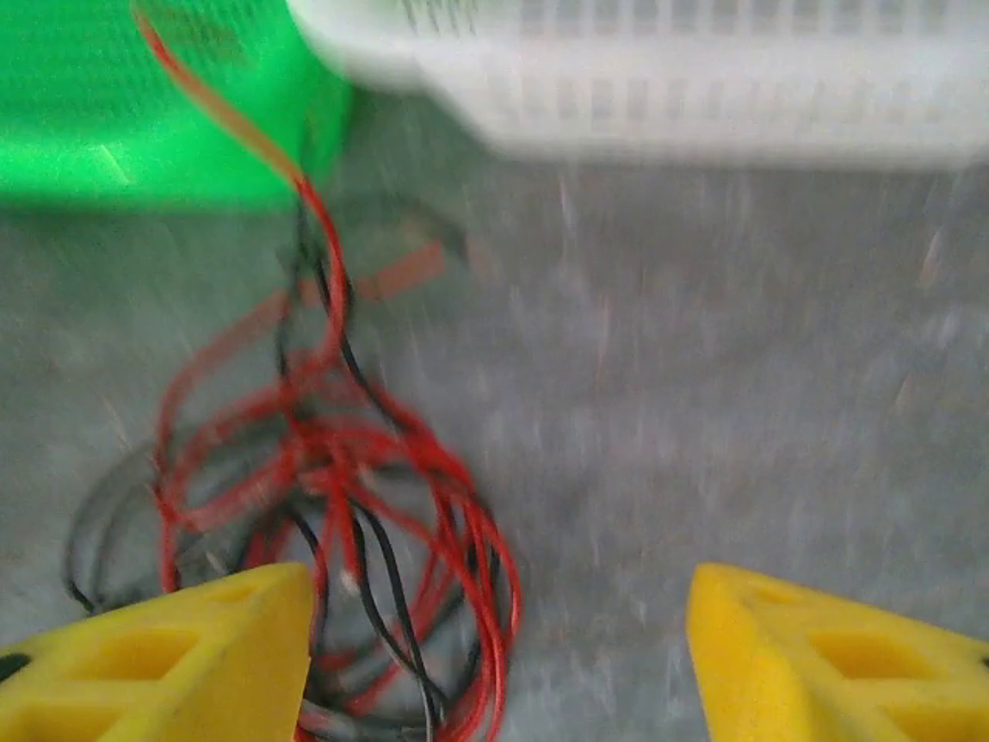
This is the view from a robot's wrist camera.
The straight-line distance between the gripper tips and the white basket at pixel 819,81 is 12cm.
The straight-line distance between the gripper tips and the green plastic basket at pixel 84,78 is 32cm.
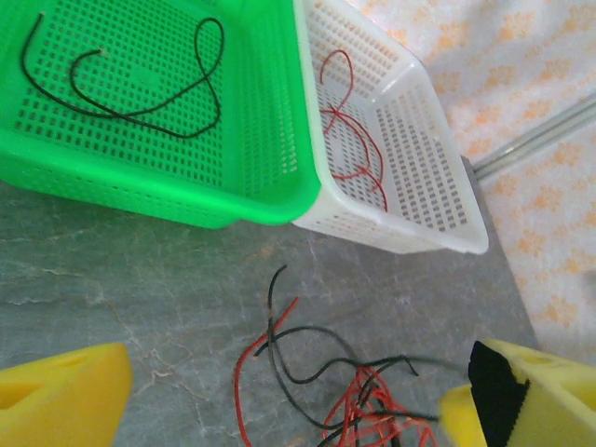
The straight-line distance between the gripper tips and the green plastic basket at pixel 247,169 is 29cm.
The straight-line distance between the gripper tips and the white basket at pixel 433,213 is 44cm.
